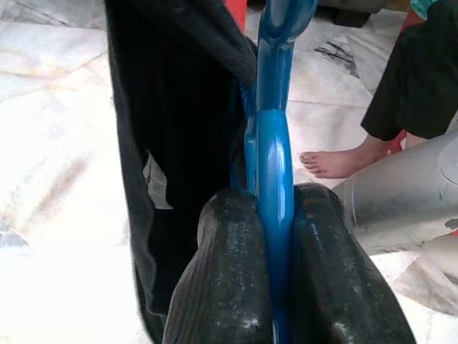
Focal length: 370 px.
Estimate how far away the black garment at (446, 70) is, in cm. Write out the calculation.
Real size ≈ 23.9 cm
Opposite edges: (444, 0), (449, 122)
Size in the image = √((449 - 444)² + (122 - 0)²) = 122 px
Distance = focal length · real size / size in the image = 370 · 23.9 / 122 = 72.5 cm
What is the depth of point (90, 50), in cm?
119.5
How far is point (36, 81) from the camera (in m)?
1.09
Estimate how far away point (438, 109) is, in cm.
76.5
